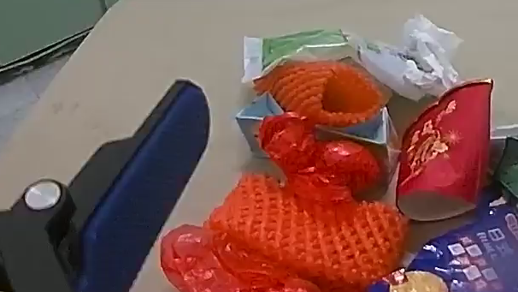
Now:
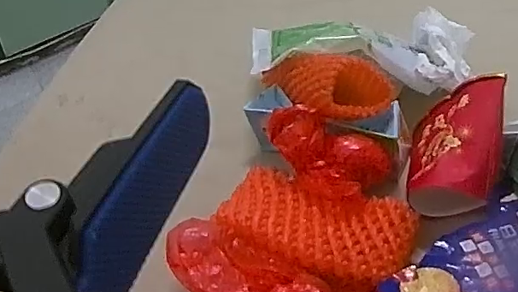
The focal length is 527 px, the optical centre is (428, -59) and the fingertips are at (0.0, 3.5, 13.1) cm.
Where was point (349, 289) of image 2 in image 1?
out of view
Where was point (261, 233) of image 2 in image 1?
[253, 238]
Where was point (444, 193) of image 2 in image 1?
[433, 198]
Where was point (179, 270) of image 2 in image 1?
[174, 274]
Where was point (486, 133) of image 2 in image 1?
[474, 138]
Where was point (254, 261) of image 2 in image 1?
[247, 265]
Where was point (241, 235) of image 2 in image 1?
[234, 239]
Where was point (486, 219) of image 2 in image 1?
[475, 223]
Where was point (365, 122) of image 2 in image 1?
[355, 128]
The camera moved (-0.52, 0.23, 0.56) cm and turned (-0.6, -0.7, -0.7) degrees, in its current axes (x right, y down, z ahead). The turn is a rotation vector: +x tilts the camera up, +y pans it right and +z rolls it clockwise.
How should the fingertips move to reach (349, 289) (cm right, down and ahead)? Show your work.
In image 1: out of view, so can't triangulate
Estimated depth ~ 23.7 cm
Right of the camera ~ -4.3 cm
Down from the camera ~ 18.8 cm
From the fingertips = (right, down, depth) - fingertips = (-4.3, 18.8, 23.7) - (0.0, 3.5, 13.1) = (-4.3, 15.3, 10.6) cm
Would the fingertips close on that exact spot? no
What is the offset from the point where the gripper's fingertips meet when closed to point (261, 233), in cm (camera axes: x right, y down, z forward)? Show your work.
In image 1: (253, 238)
Lens distortion: too large to triangulate
Estimated depth ~ 25.2 cm
Right of the camera ~ -9.4 cm
Down from the camera ~ 16.3 cm
From the fingertips = (right, down, depth) - fingertips = (-9.4, 16.3, 25.2) - (0.0, 3.5, 13.1) = (-9.4, 12.8, 12.1) cm
Would the fingertips close on that exact spot? no
